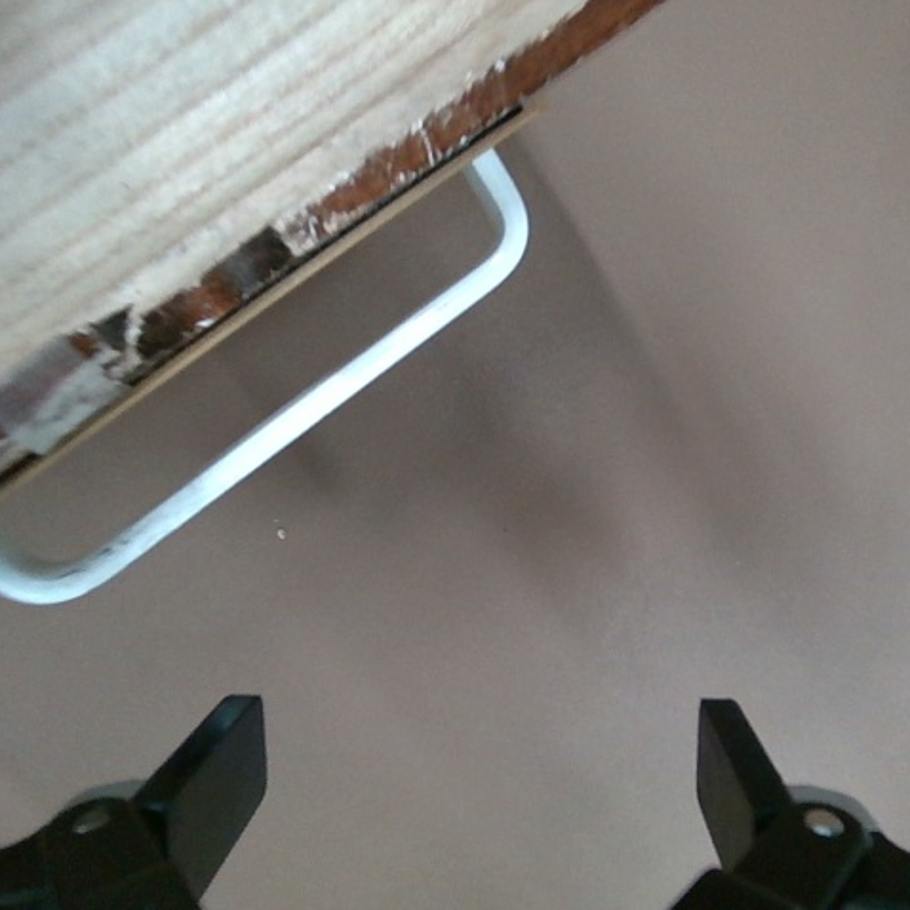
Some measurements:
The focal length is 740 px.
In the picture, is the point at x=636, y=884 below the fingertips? Yes.
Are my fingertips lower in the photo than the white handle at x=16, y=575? Yes.
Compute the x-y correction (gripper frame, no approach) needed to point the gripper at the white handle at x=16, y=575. 4.9 in to the left, then 1.2 in up.
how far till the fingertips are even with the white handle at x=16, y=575 1.2 in.
